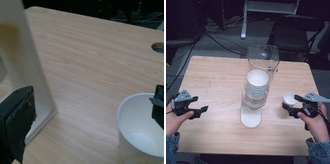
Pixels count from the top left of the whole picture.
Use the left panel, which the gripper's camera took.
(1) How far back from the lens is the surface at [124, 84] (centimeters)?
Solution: The surface at [124, 84] sits about 30.3 cm away.
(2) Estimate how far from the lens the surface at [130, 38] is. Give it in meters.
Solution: The surface at [130, 38] sits about 0.421 m away.
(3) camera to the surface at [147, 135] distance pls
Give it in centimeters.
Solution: 22.6 cm.
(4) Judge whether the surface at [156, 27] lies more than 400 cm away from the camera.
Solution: no
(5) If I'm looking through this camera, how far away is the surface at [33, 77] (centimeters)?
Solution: The camera is 21.1 cm from the surface at [33, 77].
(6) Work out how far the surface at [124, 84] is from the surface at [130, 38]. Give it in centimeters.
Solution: Close to 17.8 cm.
